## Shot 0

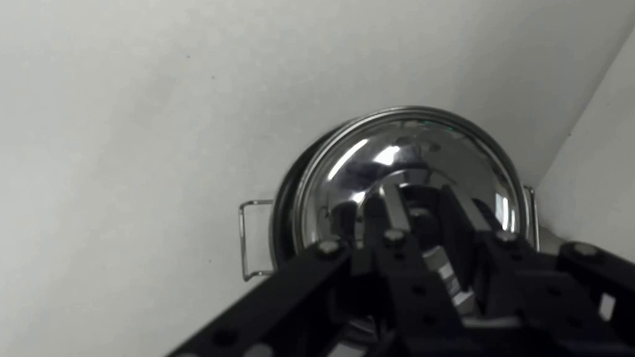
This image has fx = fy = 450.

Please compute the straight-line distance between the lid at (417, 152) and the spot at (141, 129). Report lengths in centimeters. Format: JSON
{"value_cm": 13.2}
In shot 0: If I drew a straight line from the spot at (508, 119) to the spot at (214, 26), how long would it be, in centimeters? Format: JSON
{"value_cm": 15.3}
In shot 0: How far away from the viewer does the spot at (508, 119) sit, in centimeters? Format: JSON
{"value_cm": 22.4}
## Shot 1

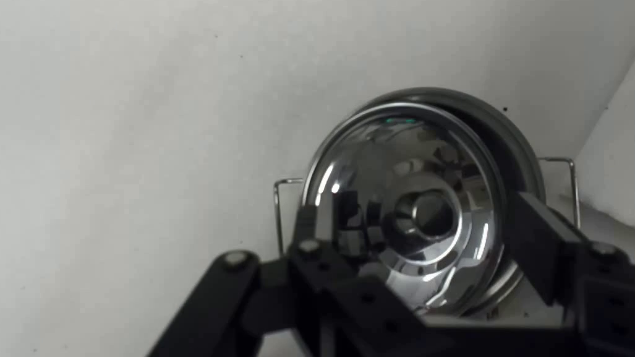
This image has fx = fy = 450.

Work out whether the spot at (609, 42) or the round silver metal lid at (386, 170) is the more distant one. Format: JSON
{"value": "spot at (609, 42)"}
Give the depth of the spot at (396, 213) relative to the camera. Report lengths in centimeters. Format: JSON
{"value_cm": 18.5}
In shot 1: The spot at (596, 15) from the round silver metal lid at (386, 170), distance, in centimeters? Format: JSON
{"value_cm": 13.6}
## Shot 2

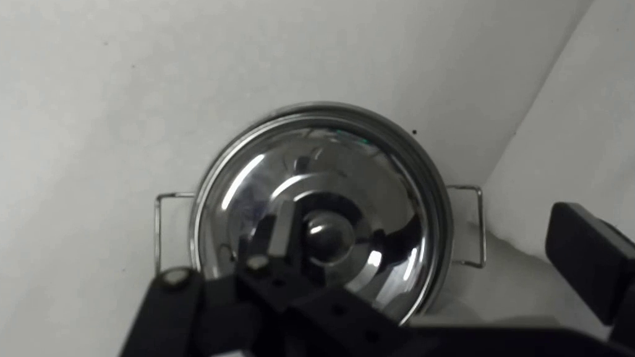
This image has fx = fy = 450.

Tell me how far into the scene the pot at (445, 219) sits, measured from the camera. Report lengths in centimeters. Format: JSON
{"value_cm": 18.2}
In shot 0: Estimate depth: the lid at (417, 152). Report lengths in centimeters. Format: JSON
{"value_cm": 20.2}
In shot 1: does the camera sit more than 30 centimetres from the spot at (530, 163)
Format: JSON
{"value": false}
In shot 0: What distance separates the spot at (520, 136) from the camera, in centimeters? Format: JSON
{"value_cm": 22.5}
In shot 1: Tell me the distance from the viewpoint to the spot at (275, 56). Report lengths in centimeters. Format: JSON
{"value_cm": 21.9}
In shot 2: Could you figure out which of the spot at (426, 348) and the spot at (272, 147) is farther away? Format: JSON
{"value": "spot at (272, 147)"}
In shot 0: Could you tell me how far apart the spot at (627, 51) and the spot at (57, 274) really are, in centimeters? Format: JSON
{"value_cm": 29.4}
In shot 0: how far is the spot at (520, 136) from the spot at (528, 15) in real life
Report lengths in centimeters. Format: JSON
{"value_cm": 6.1}
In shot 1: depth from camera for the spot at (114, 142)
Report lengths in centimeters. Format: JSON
{"value_cm": 22.4}
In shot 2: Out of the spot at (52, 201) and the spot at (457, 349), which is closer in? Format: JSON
{"value": "spot at (457, 349)"}
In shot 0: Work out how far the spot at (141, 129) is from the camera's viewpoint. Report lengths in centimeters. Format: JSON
{"value_cm": 22.4}
